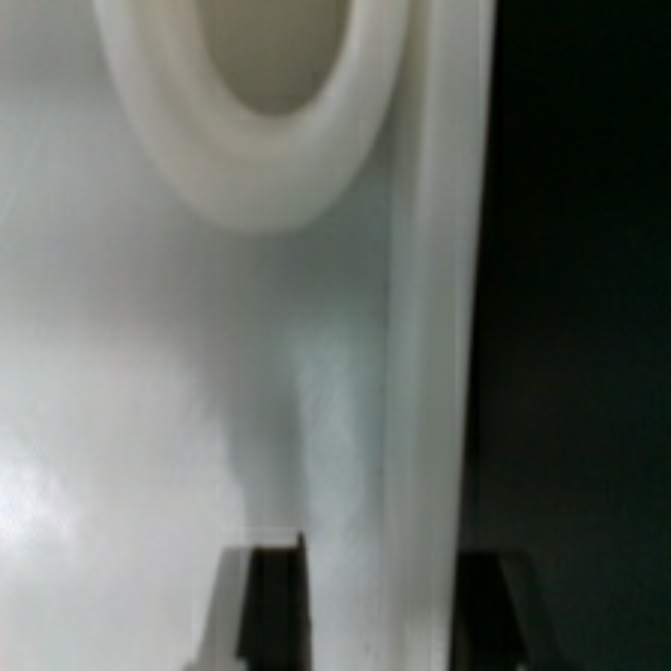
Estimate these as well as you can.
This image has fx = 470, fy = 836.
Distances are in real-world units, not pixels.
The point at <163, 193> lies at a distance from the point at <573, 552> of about 84 millimetres.
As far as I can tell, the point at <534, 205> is 85 millimetres from the camera.
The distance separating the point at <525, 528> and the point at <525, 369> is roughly 18 millimetres.
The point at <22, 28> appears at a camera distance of 75 millimetres.
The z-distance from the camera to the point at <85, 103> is 78 millimetres.
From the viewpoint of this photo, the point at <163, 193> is 81 millimetres away.
